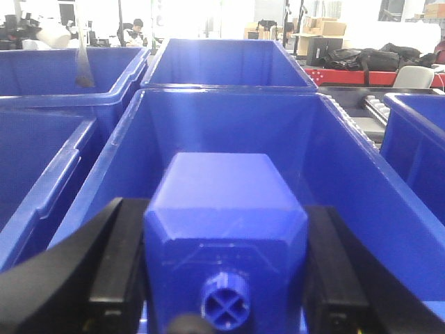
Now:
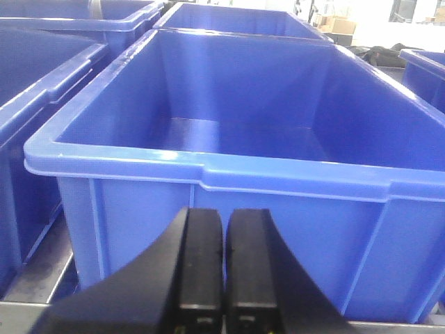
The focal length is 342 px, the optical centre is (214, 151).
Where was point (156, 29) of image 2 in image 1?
[143, 89]
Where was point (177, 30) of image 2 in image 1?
[164, 87]
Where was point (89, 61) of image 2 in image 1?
[77, 151]
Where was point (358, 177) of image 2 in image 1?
hidden
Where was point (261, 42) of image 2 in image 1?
[247, 96]
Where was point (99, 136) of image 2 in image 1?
hidden
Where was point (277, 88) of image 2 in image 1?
[266, 136]
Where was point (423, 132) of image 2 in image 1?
[403, 219]
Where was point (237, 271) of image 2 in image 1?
on the gripper
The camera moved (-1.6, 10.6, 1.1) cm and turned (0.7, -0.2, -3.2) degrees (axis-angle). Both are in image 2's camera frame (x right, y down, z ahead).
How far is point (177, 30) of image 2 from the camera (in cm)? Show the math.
In image 1: (164, 87)
Lens distortion: small
Corrected for the turn = (164, 87) rotated by (-0.7, 0.2, 3.2) degrees = (169, 89)
Shift in y = 89 − 30 = 59 px
Pixels from centre = 89 − 151 = -62 px
Depth = (focal length × move down − pixels from centre × move ahead) / shift = (342 × 10.6 − (-62) × 1.1) / 59 = (3625.2 − (-68.2)) / 59 = 3693.4 / 59 = 62.6 cm
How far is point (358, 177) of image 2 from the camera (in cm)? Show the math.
In image 1: hidden, so can't triangulate
Depth ≈ 22.6 cm
